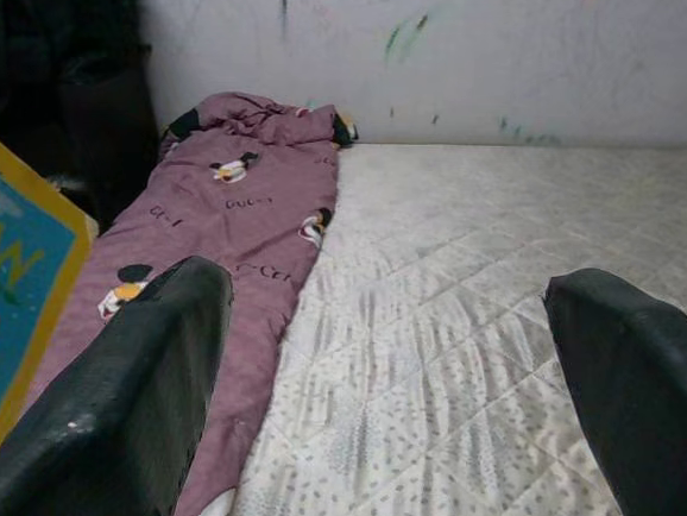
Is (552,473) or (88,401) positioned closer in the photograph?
(88,401)

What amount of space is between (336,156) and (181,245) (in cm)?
49.1

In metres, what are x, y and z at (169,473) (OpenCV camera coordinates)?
(-0.026, 0.032, 0.071)

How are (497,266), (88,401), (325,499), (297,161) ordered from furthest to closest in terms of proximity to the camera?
(297,161), (497,266), (325,499), (88,401)

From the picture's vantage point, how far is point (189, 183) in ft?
3.437

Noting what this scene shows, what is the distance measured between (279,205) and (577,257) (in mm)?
561

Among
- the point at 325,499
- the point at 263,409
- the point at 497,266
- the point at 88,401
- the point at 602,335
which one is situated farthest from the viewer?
the point at 497,266

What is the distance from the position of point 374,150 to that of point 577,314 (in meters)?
1.245

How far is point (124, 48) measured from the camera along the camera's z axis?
1066mm

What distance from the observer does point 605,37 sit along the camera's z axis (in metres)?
1.176

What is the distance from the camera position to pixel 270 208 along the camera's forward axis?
3.126 feet

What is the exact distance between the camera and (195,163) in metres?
1.136

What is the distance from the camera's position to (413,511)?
468 millimetres

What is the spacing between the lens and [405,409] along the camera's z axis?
571 millimetres

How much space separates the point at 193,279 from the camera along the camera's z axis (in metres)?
0.084

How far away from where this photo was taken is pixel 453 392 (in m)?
0.589

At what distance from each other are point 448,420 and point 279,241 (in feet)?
1.439

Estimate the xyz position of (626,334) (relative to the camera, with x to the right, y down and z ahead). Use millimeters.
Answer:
(44, 12, 73)

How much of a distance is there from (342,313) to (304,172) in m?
0.465

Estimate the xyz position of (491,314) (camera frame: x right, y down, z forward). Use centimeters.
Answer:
(22.1, 8.4, 71.3)

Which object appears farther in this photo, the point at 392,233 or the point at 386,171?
the point at 386,171

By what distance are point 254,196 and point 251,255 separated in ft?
0.705

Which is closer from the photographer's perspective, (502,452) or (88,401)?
(88,401)
